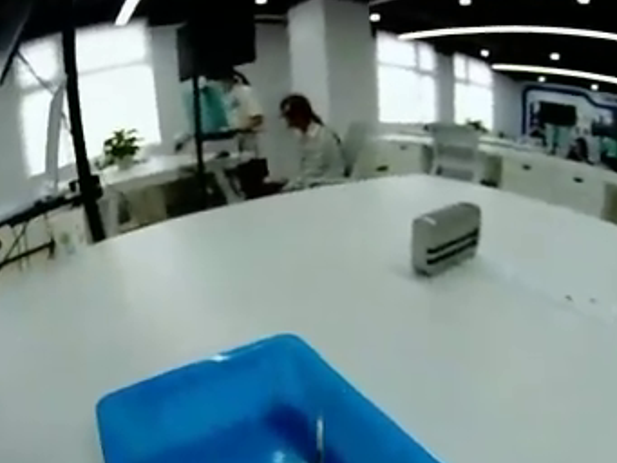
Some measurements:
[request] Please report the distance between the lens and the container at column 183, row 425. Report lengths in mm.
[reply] The camera is 186 mm from the container at column 183, row 425.
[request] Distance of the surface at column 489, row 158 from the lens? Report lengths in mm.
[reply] Depth: 2605 mm.
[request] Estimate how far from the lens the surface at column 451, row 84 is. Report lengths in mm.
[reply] Looks like 5921 mm.
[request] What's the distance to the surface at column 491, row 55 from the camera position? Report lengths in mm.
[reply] 5681 mm from the camera.
